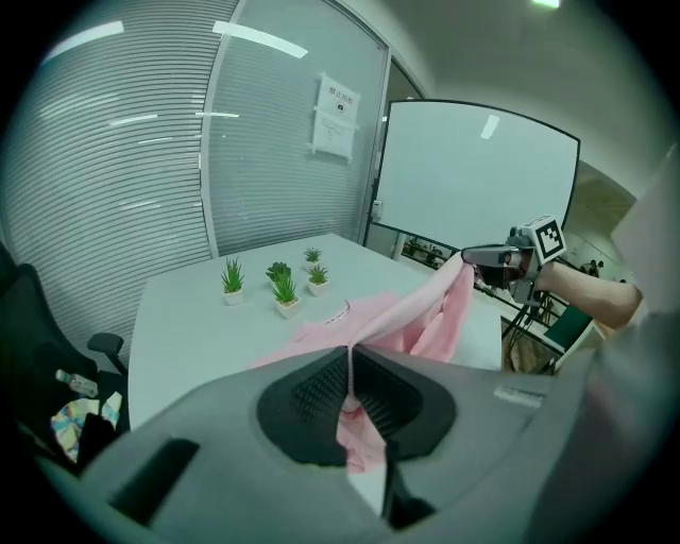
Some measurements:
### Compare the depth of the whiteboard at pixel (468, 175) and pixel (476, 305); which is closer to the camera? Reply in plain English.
I'd say pixel (476, 305).

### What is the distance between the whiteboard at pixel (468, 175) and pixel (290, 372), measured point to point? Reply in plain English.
About 111.7 cm apart.

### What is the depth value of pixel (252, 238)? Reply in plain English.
The depth is 76.0 cm.

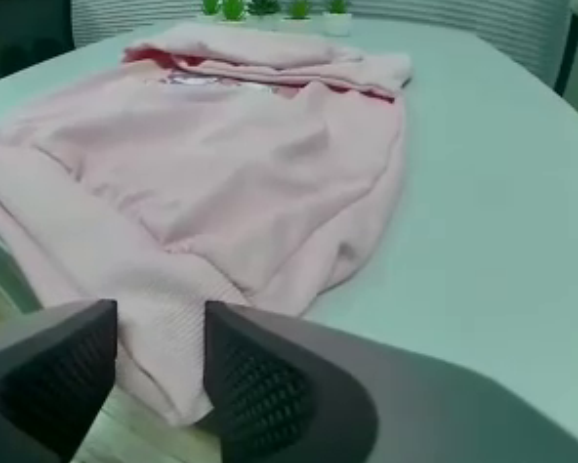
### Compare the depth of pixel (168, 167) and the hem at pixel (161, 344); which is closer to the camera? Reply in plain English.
I'd say the hem at pixel (161, 344).

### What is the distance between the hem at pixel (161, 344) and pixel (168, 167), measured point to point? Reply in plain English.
About 10.6 cm apart.

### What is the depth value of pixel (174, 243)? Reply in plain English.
The depth is 12.5 cm.

